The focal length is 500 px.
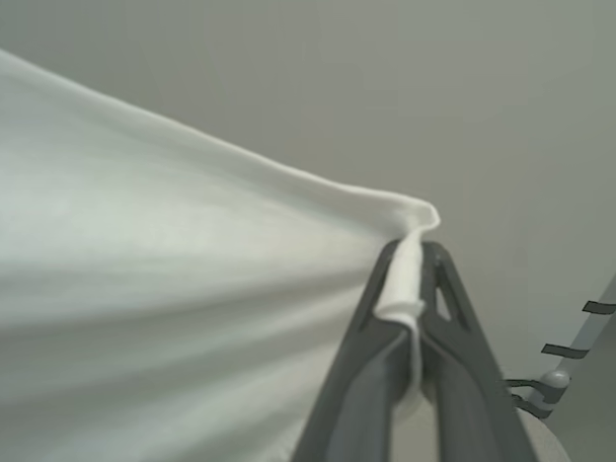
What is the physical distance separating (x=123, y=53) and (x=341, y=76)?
0.698 feet

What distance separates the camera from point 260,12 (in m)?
0.459

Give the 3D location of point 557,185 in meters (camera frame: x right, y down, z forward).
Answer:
(0.273, -0.049, 0.507)

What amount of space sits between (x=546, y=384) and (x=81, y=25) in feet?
2.361

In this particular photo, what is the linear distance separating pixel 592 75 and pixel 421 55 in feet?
0.544

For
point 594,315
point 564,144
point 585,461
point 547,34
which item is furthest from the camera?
point 585,461

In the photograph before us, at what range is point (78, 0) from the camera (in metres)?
0.485

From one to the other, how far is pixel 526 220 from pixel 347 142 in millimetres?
225

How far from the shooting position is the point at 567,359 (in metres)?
0.668

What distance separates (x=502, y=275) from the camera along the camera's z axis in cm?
59.3

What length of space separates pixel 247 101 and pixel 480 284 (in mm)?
354

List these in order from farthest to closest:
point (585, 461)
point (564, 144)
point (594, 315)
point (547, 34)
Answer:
point (585, 461)
point (594, 315)
point (564, 144)
point (547, 34)

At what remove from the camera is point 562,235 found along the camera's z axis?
1.781 feet

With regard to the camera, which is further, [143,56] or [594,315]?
[594,315]

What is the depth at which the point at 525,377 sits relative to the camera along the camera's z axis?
0.704 metres

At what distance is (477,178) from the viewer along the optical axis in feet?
1.705

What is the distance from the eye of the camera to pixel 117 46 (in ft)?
1.660

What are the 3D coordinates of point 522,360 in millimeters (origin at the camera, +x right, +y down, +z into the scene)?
(307, 188, 681)

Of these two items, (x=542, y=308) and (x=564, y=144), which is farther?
(x=542, y=308)

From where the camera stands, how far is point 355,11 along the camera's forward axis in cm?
44.2

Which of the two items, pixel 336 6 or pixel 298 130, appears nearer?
pixel 336 6

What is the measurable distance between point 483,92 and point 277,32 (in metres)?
0.206

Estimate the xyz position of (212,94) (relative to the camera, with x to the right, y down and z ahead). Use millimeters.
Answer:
(-94, -137, 518)
